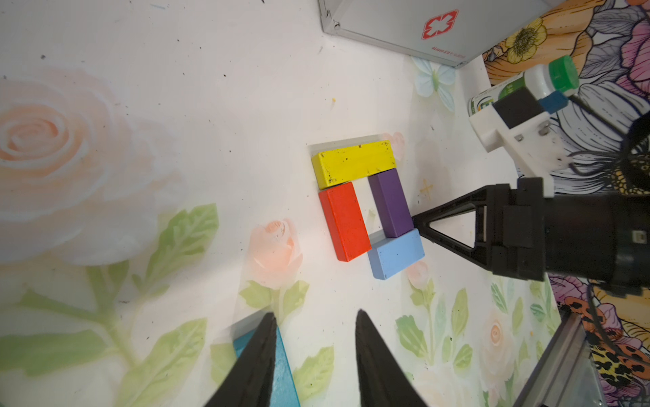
### Side of the small light blue wooden block @ <396, 253> with respect to the end effector: left or right?
right

### Figure out the distance from the fingertips to the purple block @ <396, 219>. I need it in meters.
roughly 0.153 metres

### To line the hand up with the yellow block @ <346, 164>, how far left or right, and how far up or down, in meters?
right 0.026 metres, up 0.019 metres

### Is the orange block @ <339, 202> at a distance of less than 0.06 metres from the tips of the gripper fingers? Write 1 for yes and 0 for no.
0

